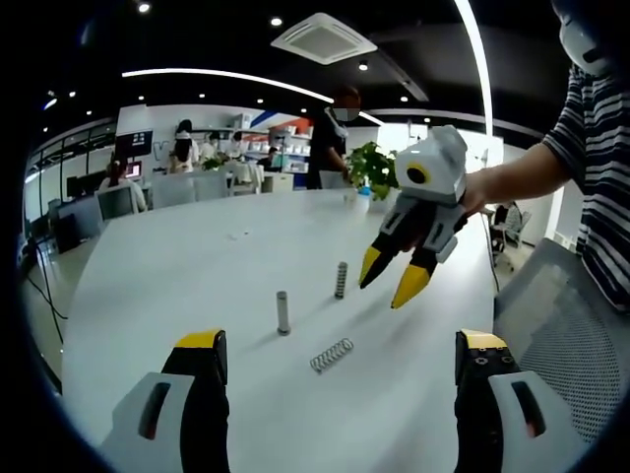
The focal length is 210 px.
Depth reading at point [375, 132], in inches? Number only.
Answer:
181.9
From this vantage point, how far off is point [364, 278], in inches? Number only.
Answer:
8.6
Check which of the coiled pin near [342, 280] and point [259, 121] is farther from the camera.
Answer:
point [259, 121]
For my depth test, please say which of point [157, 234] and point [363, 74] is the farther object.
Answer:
point [363, 74]
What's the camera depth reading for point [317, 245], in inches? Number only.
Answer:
20.3
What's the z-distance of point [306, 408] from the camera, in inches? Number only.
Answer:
5.7
